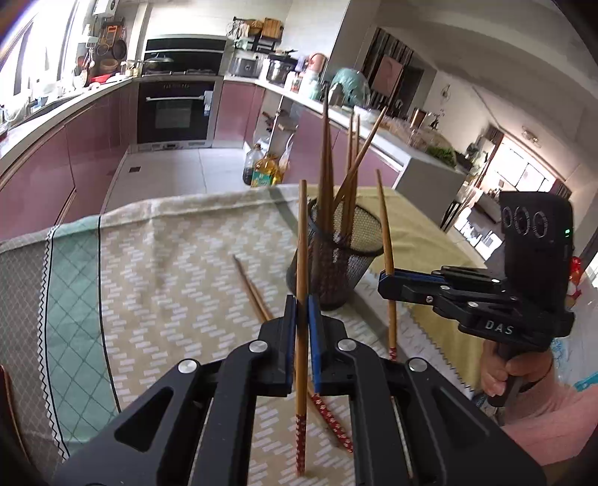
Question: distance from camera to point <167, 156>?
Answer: 1.82 metres

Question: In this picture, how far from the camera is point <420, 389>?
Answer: 0.05 metres

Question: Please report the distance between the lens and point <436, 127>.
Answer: 3.88 metres

